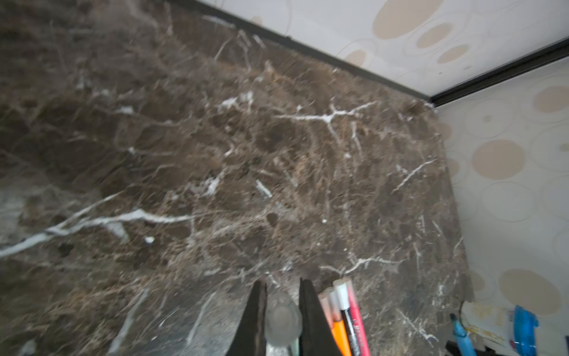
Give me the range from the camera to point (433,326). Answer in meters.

0.408 m

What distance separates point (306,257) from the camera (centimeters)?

25.6 cm

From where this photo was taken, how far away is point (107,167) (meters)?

0.160 m

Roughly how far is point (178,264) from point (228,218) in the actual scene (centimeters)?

5.8 cm

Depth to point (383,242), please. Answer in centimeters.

35.5 cm

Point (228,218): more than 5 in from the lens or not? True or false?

true

